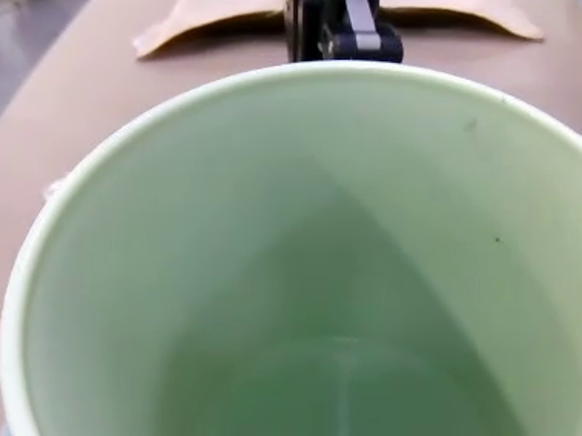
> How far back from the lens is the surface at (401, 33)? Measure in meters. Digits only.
0.498
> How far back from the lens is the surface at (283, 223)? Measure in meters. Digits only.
0.130
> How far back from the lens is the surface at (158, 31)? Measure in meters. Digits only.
0.516
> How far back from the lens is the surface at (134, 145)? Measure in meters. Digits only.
0.103
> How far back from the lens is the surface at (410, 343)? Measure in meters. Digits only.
0.144
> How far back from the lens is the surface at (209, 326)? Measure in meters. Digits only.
0.133
